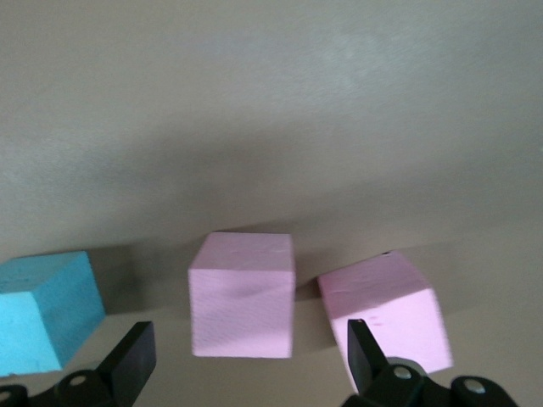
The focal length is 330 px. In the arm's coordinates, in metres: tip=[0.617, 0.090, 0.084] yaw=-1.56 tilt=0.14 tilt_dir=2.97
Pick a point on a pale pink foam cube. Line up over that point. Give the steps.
Pale pink foam cube: pixel (243, 292)
Spot straight below the gripper: (255, 297)
Offset right in the picture ≈ -0.006 m
Offset up in the picture ≈ 0.003 m
Picture right, in the arm's axes = (cos(yaw), sin(yaw)) = (cos(-1.56), sin(-1.56)) = (0.011, -1.000)
Picture up, in the arm's axes = (-sin(yaw), cos(yaw)) = (1.000, 0.011)
Move = offset right · picture right + offset up · picture up = -0.006 · (0.011, -1.000) + 0.003 · (1.000, 0.011) = (0.003, 0.006) m
Goal = tip + move = (0.617, 0.090) + (0.003, 0.006) = (0.620, 0.096) m
Length of the move = √(0.003² + 0.006²) = 0.007 m
Lined up already (within 0.02 m)? 0.007 < 0.02, so yes
